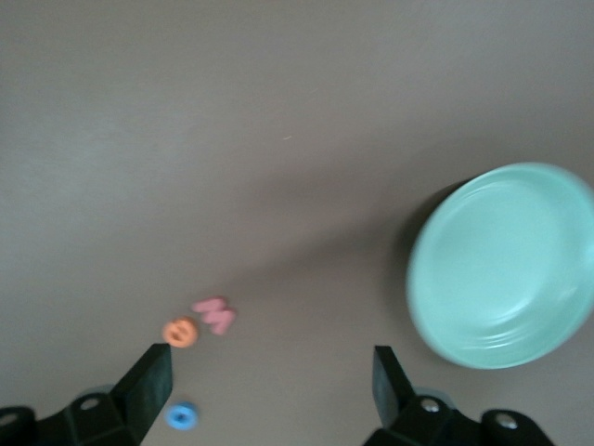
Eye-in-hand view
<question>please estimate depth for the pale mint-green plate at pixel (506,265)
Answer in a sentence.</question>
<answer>I'd estimate 35.2 centimetres.</answer>
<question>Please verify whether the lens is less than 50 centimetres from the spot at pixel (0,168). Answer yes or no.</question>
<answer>Yes</answer>
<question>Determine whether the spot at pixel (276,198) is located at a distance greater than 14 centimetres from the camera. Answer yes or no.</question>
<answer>Yes</answer>
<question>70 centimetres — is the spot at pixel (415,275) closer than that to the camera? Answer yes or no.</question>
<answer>Yes</answer>
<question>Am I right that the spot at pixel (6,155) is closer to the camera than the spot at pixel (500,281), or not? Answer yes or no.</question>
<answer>Yes</answer>
